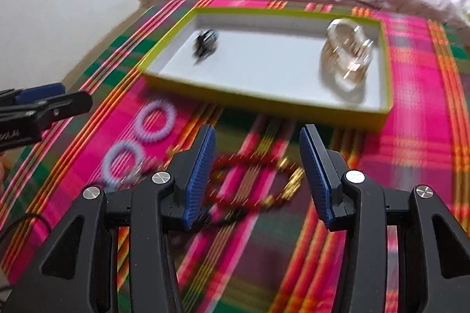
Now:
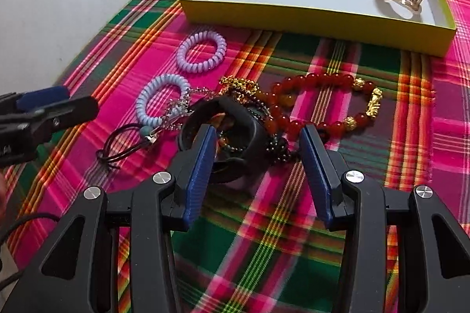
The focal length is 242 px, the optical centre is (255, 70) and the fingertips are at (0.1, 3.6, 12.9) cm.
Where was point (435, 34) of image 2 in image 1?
[368, 115]
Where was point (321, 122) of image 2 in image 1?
[244, 198]
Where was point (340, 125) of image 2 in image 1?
[260, 202]
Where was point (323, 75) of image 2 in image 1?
[251, 155]
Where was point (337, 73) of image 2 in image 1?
[265, 154]
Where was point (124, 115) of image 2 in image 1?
[93, 173]
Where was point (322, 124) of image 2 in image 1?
[245, 200]
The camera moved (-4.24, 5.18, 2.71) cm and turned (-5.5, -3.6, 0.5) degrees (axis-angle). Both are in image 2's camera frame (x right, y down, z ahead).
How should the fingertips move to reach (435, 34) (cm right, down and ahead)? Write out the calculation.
In image 1: (368, 115)
Lens distortion: too large to triangulate
Estimated depth ≈ 16.1 cm
Right of the camera ≈ 15.2 cm
Down from the camera ≈ -3.1 cm
From the fingertips = (right, down, depth) − fingertips = (15.2, -3.1, 16.1) − (0.1, 3.6, 12.9) = (15.1, -6.7, 3.2) cm
Would the fingertips close on that exact spot? no
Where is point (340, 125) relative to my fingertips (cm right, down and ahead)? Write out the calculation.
In image 1: (260, 202)
Lens distortion: too large to triangulate
Estimated depth ≈ 15.1 cm
Right of the camera ≈ 5.6 cm
Down from the camera ≈ 3.6 cm
From the fingertips = (right, down, depth) − fingertips = (5.6, 3.6, 15.1) − (0.1, 3.6, 12.9) = (5.5, 0.0, 2.2) cm
Would the fingertips close on that exact spot? no
